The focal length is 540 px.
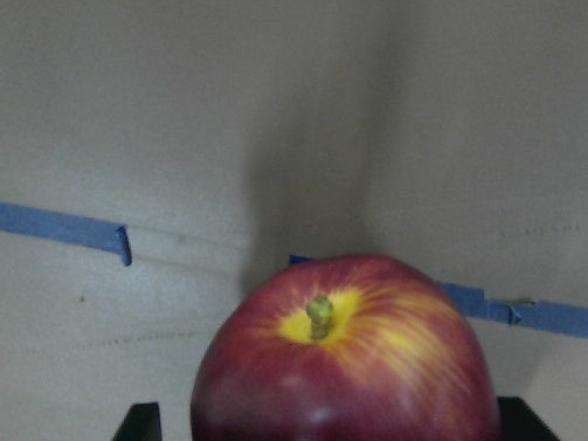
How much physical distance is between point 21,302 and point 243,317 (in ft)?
0.29

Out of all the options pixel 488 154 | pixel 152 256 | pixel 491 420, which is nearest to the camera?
pixel 491 420

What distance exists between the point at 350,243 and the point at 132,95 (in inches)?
2.93

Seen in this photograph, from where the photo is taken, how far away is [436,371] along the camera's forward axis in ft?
0.38

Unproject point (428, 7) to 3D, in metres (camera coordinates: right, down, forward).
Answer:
(0.033, -0.052, 0.134)

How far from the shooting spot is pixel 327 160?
151 millimetres

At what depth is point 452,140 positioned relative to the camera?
0.477 feet

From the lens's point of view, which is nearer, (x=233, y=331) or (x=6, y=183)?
(x=233, y=331)

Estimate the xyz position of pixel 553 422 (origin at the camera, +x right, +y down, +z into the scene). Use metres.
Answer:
(0.083, 0.064, 0.174)

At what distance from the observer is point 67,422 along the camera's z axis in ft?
0.64

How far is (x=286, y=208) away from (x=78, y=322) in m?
0.08

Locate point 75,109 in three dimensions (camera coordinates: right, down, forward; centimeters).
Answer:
(-6.2, -3.2, 15.3)

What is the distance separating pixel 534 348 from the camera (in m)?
0.17

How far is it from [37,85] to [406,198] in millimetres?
108

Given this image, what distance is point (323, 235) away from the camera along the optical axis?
159 millimetres

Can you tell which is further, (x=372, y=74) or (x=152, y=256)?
(x=152, y=256)

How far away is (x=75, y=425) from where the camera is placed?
19.5 cm

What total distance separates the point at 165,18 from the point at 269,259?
0.07 m

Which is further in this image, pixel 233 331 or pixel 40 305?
pixel 40 305

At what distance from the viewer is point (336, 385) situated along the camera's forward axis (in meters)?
0.11

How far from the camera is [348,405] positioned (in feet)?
0.37

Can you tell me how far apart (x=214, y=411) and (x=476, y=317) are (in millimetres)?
84

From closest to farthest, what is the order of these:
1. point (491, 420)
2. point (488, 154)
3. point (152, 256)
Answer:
point (491, 420)
point (488, 154)
point (152, 256)
